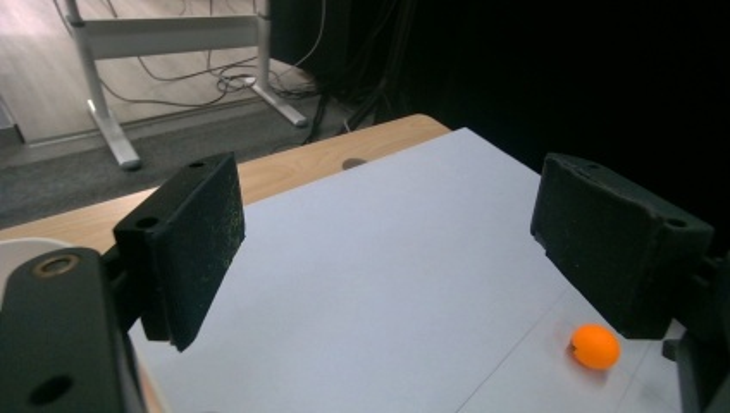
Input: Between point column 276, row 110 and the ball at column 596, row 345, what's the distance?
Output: About 1.891 metres.
